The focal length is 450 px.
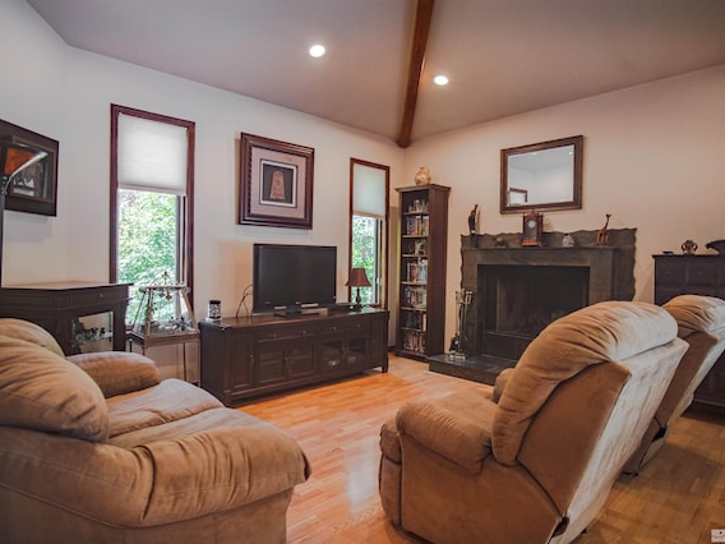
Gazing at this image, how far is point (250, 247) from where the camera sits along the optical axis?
4636 mm

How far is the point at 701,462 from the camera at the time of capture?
293 cm

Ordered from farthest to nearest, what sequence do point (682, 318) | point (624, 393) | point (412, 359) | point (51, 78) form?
point (412, 359)
point (51, 78)
point (682, 318)
point (624, 393)

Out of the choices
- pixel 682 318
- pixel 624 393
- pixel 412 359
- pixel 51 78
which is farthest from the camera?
pixel 412 359

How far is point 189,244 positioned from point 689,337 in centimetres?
387

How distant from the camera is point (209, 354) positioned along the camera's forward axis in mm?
3939

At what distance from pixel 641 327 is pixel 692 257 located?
274cm

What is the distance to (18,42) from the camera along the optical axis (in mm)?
2846

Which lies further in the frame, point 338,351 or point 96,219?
point 338,351

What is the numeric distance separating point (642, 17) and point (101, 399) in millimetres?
4555

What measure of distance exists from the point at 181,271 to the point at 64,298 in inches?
67.1

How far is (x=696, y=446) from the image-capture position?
322 cm

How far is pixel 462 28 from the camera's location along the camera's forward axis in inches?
166

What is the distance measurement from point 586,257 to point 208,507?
4.29 metres

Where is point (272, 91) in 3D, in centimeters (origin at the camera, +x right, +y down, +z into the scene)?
(-94, -188, 461)

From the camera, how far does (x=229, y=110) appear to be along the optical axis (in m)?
4.47

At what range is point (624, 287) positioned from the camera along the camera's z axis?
14.5 ft

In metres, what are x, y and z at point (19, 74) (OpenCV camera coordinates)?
(-2.24, -1.29, 2.87)

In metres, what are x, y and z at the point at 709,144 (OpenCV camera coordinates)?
(3.08, -1.13, 4.02)

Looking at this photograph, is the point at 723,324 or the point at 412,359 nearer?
the point at 723,324

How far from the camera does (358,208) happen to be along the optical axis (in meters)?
5.74

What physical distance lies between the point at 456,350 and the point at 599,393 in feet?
13.7

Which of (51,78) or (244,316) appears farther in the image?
(244,316)
